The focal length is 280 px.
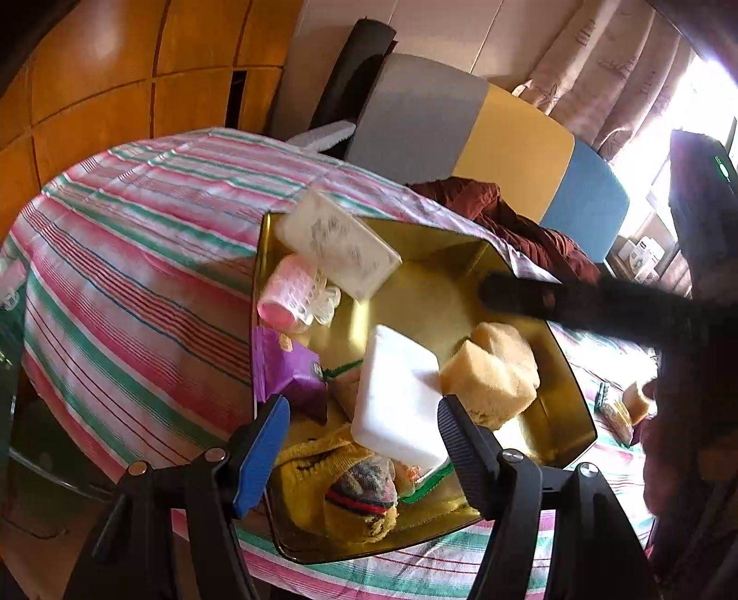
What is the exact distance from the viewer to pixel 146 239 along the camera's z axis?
0.249m

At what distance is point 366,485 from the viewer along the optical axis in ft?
0.403

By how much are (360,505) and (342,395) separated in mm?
82

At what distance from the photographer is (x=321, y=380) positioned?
0.178m

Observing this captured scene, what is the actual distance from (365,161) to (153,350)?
37.91 inches

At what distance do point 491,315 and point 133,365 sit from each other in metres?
0.371

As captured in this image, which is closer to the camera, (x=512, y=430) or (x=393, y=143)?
(x=512, y=430)

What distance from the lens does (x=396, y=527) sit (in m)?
0.151

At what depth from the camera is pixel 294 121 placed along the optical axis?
1091mm

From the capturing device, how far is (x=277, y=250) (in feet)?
0.897

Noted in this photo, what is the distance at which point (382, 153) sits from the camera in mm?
879

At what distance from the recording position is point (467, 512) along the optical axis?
0.151m

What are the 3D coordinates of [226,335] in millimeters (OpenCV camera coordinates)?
(-111, 11, 212)

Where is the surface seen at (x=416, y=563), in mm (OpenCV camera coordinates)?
(36, 163, 138)

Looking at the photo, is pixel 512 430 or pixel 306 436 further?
pixel 512 430

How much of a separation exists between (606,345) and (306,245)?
0.558 metres

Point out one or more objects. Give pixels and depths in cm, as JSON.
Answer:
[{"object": "gold tray", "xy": [572, 393], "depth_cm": 21.6}, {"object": "striped table", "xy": [139, 259], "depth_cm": 23.0}, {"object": "tan sponge", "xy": [494, 369], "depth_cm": 17.7}, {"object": "white foam block", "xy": [397, 393], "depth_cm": 16.3}]

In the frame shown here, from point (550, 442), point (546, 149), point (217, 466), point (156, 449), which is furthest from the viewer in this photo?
point (546, 149)
